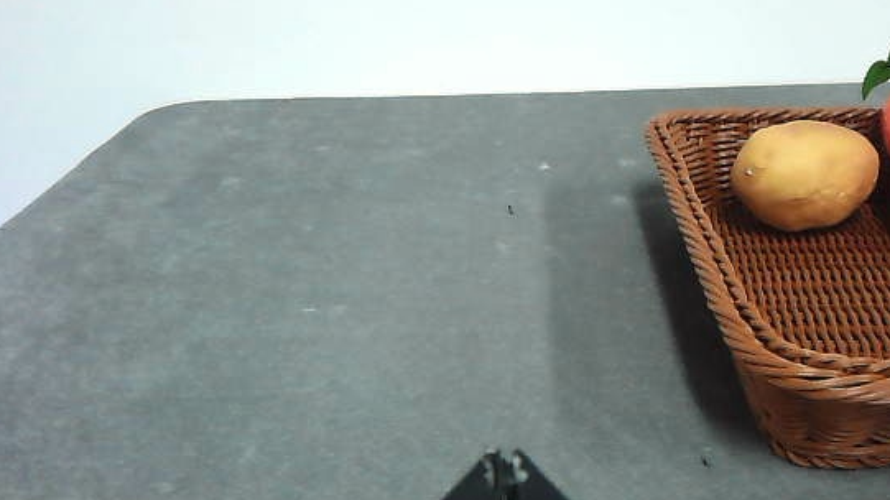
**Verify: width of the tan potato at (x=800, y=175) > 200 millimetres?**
No

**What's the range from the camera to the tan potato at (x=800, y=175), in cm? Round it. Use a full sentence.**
The distance between the lens and the tan potato at (x=800, y=175) is 40 centimetres.

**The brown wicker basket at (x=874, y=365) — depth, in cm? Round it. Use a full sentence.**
The brown wicker basket at (x=874, y=365) sits 24 centimetres from the camera.

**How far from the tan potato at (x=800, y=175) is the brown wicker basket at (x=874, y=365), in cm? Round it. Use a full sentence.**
The actual distance between the brown wicker basket at (x=874, y=365) and the tan potato at (x=800, y=175) is close to 19 centimetres.

